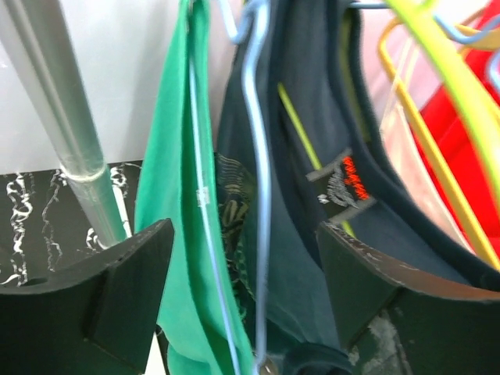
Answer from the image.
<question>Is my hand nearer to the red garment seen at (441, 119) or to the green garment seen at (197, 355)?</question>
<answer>The green garment</answer>
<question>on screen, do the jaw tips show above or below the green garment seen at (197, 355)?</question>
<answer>Above</answer>
